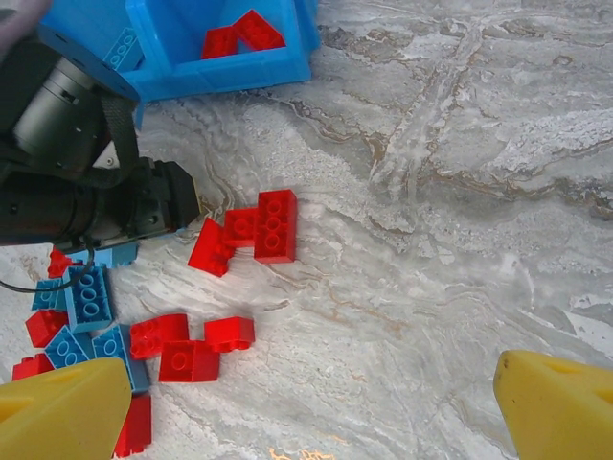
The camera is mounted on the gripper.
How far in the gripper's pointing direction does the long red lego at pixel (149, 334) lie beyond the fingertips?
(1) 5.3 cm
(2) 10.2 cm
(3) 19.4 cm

3

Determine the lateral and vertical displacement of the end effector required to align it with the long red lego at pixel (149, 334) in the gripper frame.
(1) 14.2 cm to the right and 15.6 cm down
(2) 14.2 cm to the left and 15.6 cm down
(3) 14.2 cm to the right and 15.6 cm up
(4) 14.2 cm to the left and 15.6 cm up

2

